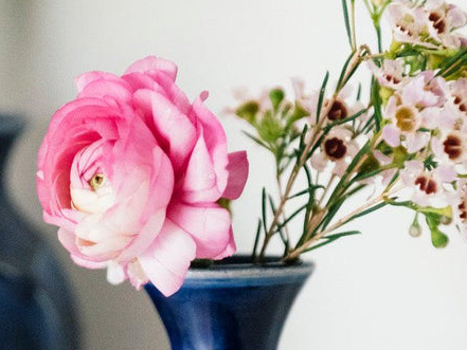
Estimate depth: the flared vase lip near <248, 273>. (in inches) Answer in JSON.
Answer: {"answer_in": 21.6}
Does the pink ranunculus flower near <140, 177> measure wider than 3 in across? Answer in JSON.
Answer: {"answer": false}
